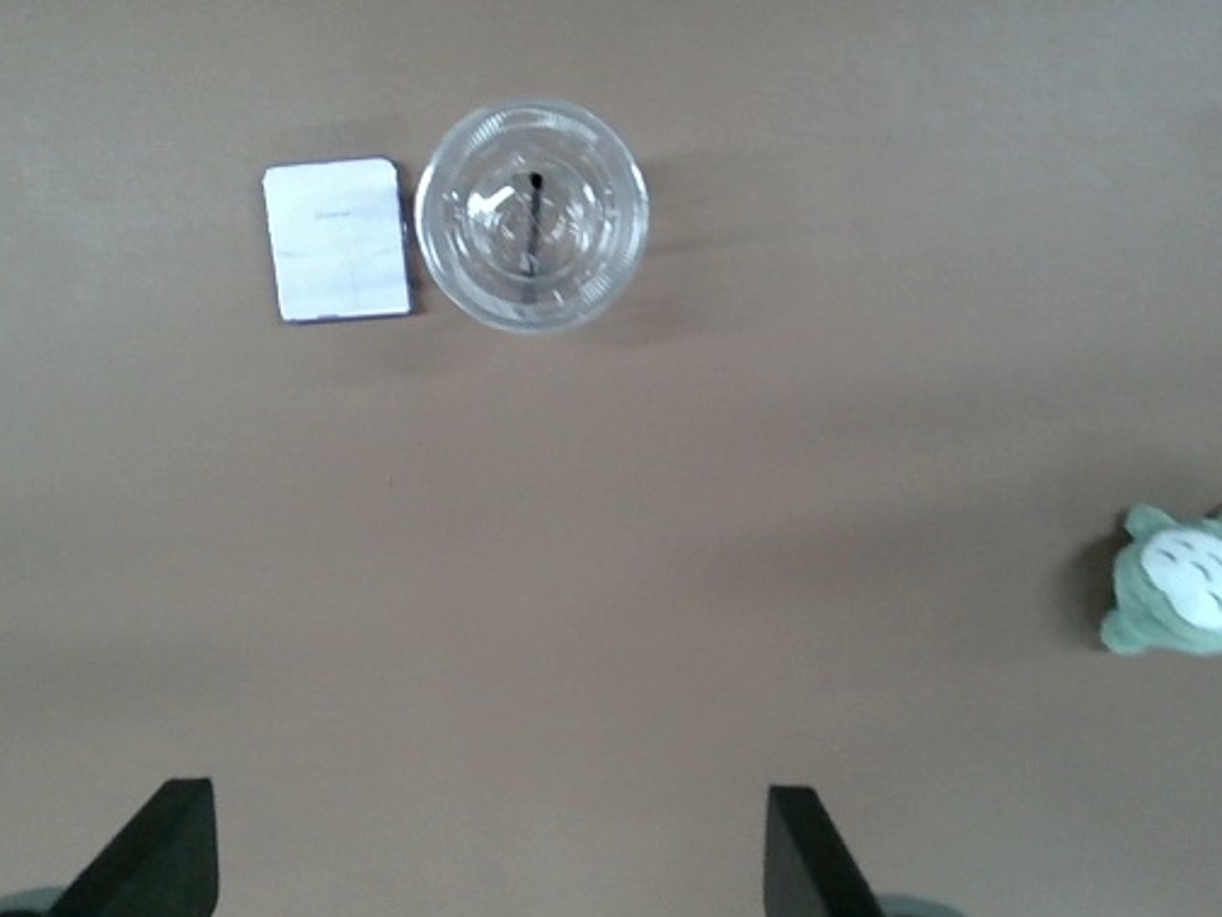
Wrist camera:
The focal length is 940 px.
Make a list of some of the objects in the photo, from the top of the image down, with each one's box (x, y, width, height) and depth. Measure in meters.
- clear glass cup: [414, 99, 235, 235], 0.405 m
- white rectangular box: [264, 157, 147, 165], 0.532 m

